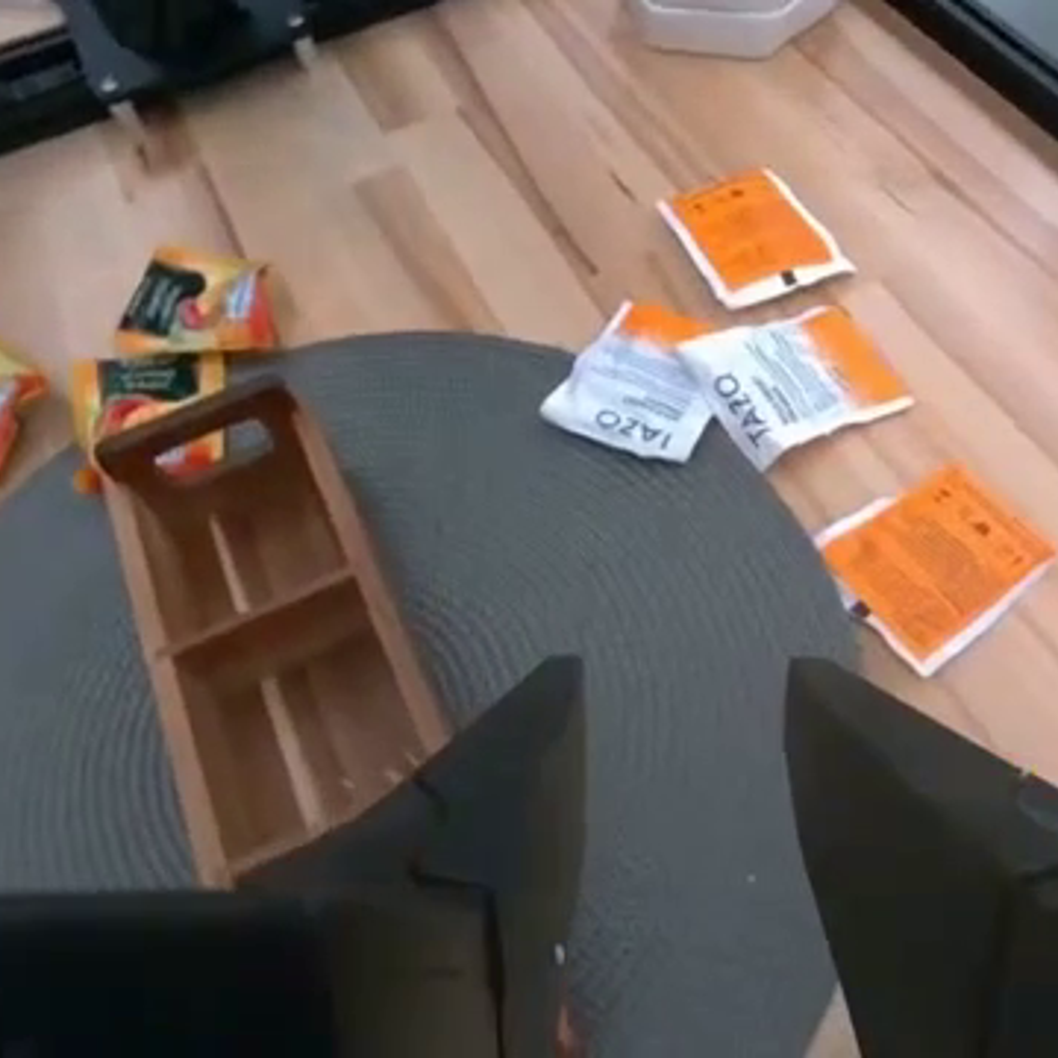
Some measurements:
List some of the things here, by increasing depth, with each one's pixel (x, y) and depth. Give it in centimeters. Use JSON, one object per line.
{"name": "brown wooden box", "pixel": [292, 692], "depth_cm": 34.0}
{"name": "orange white tea packet", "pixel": [933, 565], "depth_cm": 35.2}
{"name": "orange white tea packet", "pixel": [774, 389], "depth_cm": 39.0}
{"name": "orange white tea packet", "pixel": [630, 389], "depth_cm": 39.9}
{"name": "orange yellow snack packet", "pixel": [107, 398], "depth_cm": 41.3}
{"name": "orange yellow snack packet", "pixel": [186, 301], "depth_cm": 43.9}
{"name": "orange white tea packet", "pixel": [753, 242], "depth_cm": 44.2}

